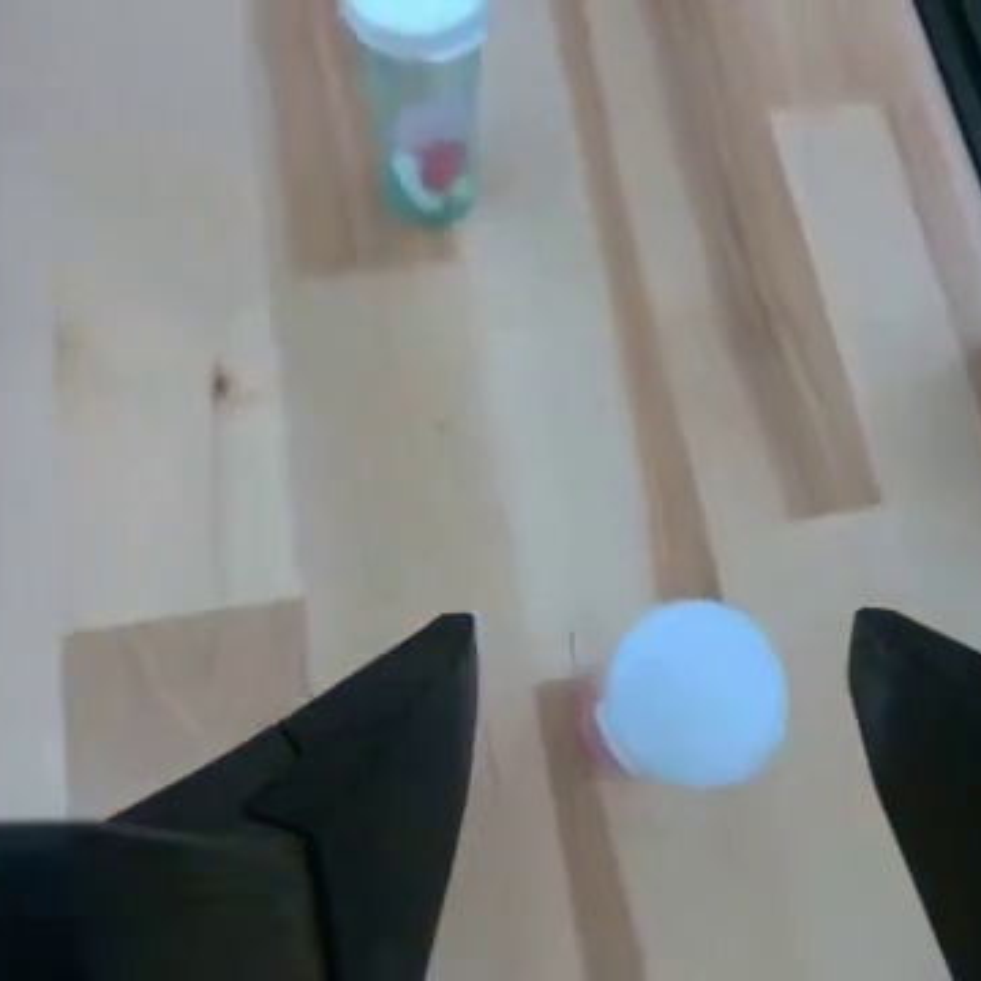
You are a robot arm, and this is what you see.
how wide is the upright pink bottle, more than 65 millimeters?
No.
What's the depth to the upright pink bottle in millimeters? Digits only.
124
